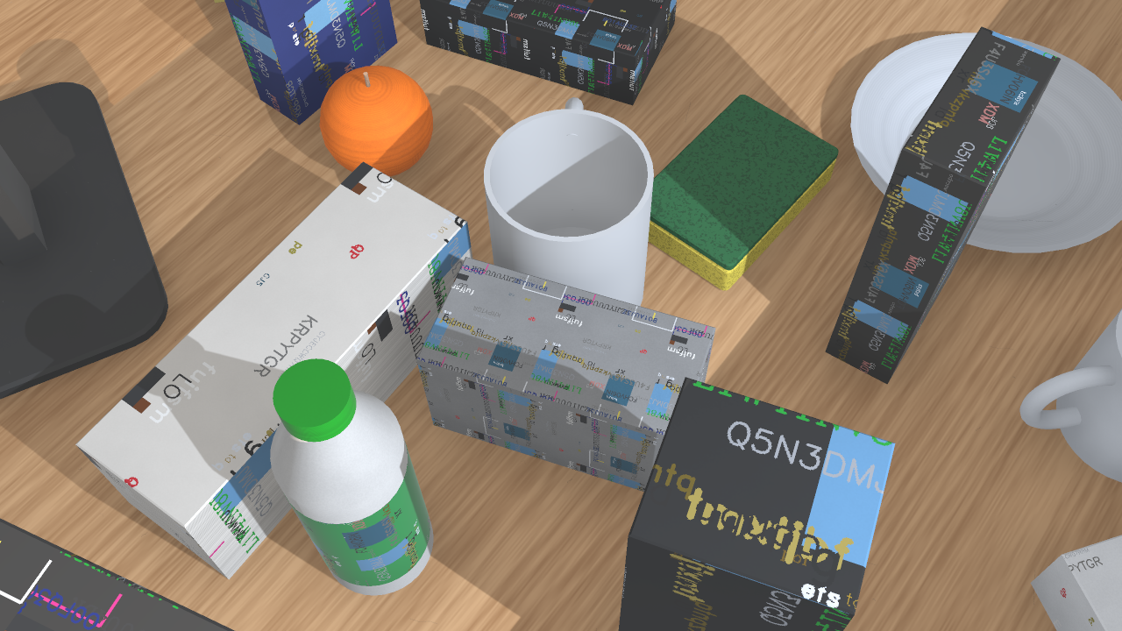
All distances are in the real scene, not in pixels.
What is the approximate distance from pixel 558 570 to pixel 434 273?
6.55 inches

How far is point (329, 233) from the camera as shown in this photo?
0.577m

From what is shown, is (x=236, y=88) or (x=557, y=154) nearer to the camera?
(x=557, y=154)

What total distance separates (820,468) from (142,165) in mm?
506

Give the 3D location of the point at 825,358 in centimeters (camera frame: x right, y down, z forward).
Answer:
(14.9, 2.4, 61.7)

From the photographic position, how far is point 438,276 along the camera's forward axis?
58.4 cm

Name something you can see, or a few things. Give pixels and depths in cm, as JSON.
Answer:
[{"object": "mug", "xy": [571, 196], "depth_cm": 63.8}]

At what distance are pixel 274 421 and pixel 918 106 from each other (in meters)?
0.452

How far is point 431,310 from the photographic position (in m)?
0.598

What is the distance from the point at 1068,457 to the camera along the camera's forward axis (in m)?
0.583

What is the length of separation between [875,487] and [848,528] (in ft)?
0.058

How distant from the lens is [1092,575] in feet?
1.656

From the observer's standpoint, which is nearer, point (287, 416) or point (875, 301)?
point (287, 416)

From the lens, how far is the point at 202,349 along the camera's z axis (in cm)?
54.1

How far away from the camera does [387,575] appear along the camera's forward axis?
0.529 metres

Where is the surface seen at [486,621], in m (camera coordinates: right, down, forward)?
(-0.037, 0.152, 0.541)

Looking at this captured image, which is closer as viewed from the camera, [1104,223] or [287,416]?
[287,416]

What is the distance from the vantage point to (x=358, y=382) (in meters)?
0.566
